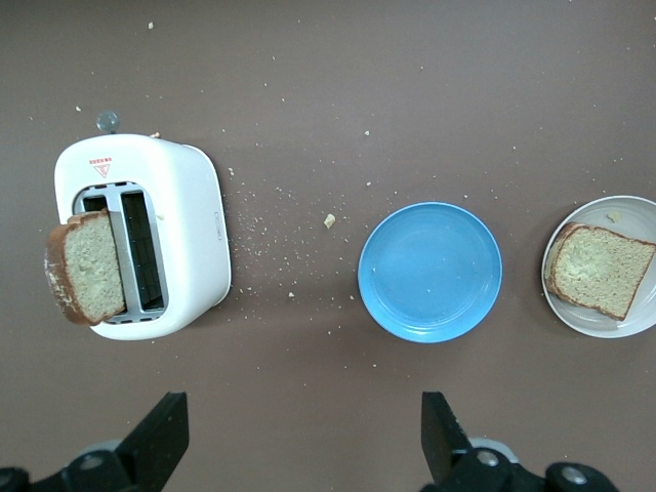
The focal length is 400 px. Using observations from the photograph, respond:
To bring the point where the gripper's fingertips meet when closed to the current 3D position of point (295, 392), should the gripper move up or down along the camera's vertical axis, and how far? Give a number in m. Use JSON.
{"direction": "down", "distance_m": 0.153}

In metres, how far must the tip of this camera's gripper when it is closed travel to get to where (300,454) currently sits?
0.520

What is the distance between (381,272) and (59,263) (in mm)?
380

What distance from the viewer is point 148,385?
2.000ft

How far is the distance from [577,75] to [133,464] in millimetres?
640

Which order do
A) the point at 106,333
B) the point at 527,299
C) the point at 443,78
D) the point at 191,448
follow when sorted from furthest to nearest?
the point at 191,448, the point at 527,299, the point at 443,78, the point at 106,333

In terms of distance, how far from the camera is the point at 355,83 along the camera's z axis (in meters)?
0.539

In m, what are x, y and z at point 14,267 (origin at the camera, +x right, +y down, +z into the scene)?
(-0.477, 0.025, 0.593)

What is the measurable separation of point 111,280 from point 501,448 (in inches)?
22.85

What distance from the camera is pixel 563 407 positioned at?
59.0cm

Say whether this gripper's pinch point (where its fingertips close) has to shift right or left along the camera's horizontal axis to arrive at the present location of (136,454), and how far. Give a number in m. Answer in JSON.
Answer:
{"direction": "left", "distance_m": 0.046}

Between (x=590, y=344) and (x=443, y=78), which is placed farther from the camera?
(x=590, y=344)

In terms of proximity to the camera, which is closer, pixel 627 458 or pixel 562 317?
pixel 562 317

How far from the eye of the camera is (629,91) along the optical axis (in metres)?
0.528

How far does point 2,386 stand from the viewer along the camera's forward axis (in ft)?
2.032

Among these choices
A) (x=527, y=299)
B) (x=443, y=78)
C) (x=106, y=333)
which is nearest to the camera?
(x=106, y=333)

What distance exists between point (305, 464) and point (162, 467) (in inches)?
21.97

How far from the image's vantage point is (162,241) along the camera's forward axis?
412 mm

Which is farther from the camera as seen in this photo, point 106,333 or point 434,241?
point 434,241

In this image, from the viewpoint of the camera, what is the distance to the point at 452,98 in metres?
0.537

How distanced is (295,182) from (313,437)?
388 mm

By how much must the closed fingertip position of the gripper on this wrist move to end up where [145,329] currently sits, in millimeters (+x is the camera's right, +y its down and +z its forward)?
(-191, 23, 263)

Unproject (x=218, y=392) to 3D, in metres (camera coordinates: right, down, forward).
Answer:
(-0.173, 0.217, 0.607)

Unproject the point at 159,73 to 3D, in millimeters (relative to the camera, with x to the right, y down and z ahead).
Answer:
(-239, -246, 546)

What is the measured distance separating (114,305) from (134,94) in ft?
1.029

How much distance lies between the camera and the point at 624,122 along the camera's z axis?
1.750 feet

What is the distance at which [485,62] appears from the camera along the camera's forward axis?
0.530 meters
